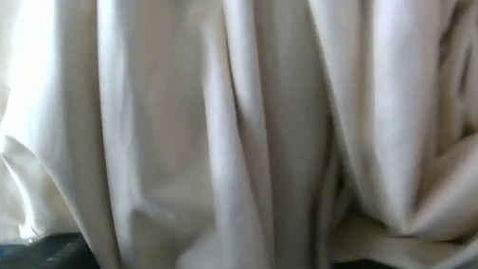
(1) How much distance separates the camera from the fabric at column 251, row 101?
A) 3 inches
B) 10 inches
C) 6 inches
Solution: A)
